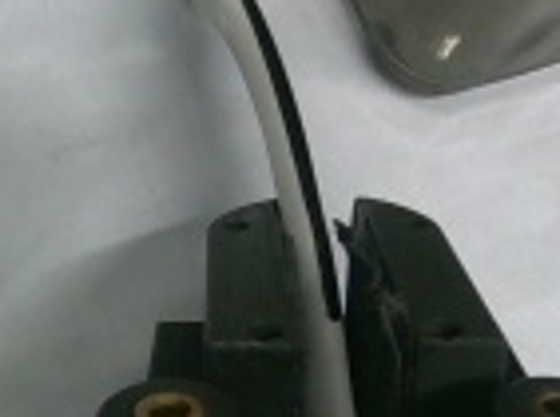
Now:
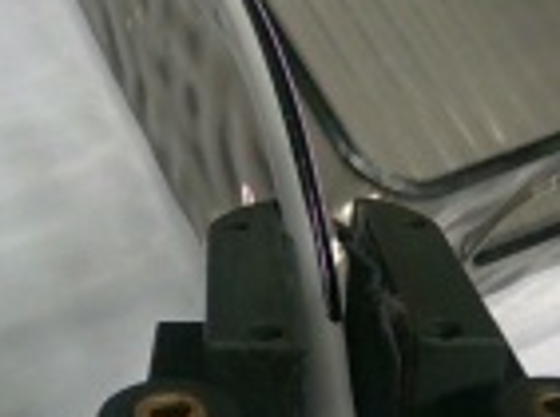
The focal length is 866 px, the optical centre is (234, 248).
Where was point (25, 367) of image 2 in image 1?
[64, 65]
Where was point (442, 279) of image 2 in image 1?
on the gripper
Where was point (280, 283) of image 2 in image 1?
on the gripper
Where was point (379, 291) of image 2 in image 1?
on the gripper
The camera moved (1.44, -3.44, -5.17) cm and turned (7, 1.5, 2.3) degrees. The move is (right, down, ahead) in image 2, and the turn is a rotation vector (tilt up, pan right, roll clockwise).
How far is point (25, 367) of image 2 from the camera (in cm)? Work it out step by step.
In image 1: (64, 65)
Lens distortion: small
Corrected for the turn = (64, 65) rotated by (-7, -1.5, -2.3) degrees = (38, 180)
Parallax in y = 180 - 367 = -187 px
Pixels from centre = 180 - 248 = -68 px
Depth = (focal length * move down - pixels from centre * move ahead) / parallax = (866 * (-3.44) - (-68) * (-5.17)) / (-187) = (-2979.04 - 351.56) / (-187) = -3330.6 / (-187) = 17.8 cm
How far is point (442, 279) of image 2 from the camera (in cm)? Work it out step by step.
In image 1: it moves with the camera, so can't triangulate
Depth by eye: about 8.7 cm
